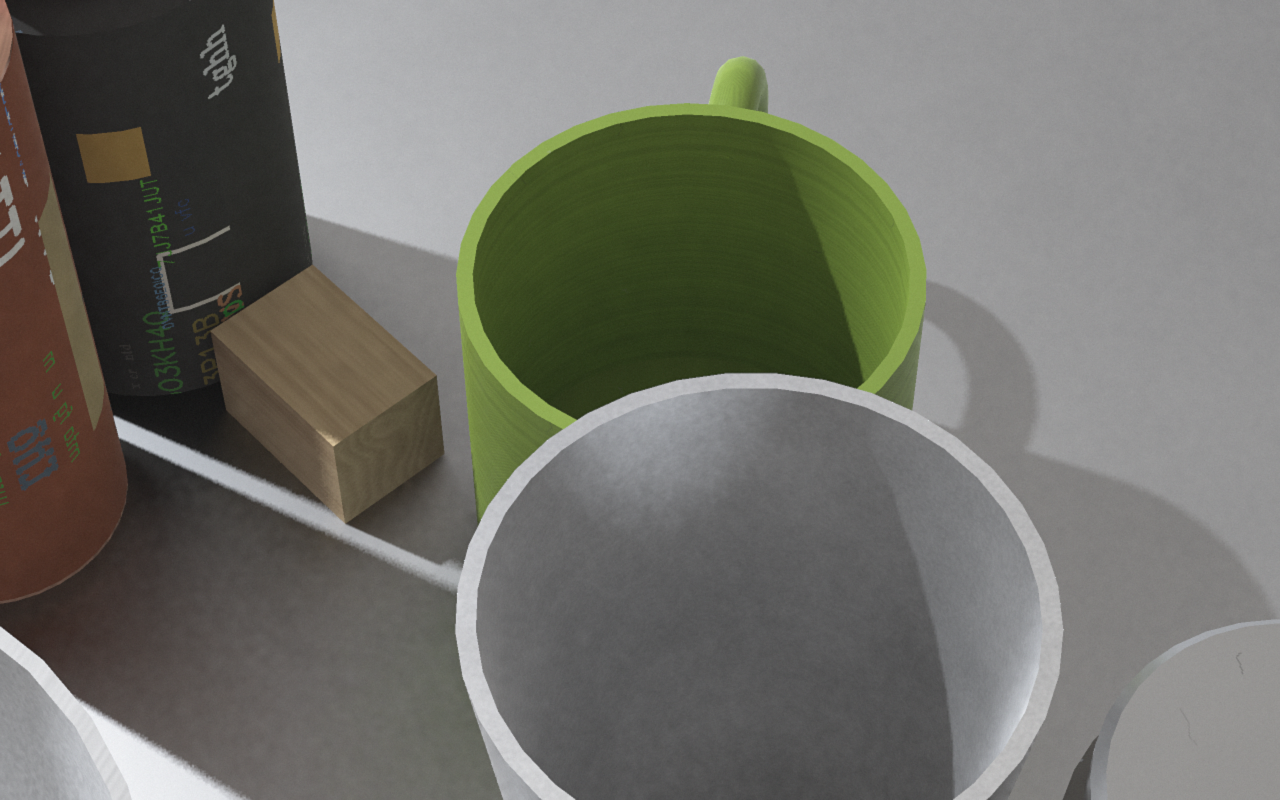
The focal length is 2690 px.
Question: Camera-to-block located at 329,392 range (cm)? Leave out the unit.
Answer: 53.5

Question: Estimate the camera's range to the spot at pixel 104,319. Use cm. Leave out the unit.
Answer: 54.1

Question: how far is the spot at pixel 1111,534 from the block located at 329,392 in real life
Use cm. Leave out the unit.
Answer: 16.0

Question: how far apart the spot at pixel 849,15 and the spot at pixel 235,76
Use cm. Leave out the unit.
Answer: 18.4

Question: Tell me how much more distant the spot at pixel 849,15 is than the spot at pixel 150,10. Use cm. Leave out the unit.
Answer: 15.7

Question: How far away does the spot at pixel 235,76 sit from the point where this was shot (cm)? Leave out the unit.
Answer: 50.8

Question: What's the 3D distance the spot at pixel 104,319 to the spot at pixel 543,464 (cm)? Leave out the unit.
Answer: 16.0

